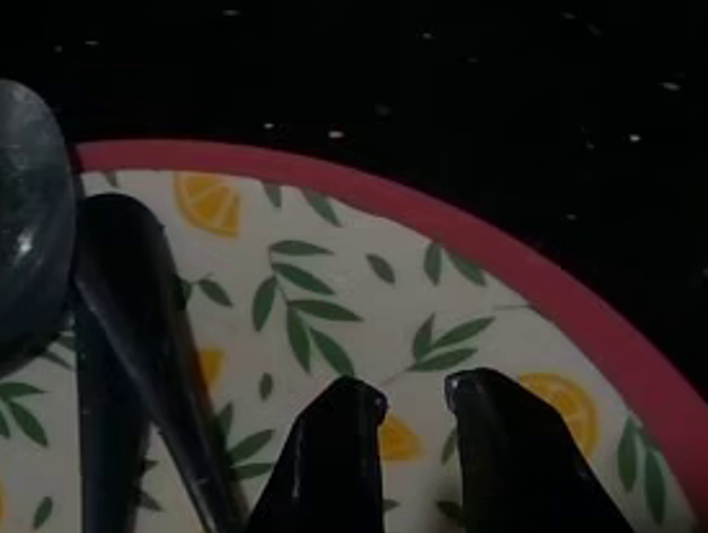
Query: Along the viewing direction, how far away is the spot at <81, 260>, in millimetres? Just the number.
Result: 193
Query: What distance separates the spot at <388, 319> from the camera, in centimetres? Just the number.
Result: 20.0
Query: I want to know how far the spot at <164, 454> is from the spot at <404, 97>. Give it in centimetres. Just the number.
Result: 12.3
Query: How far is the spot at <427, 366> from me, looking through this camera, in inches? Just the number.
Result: 7.7
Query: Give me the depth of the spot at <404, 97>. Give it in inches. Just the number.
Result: 10.3
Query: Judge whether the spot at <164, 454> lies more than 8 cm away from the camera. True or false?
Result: true
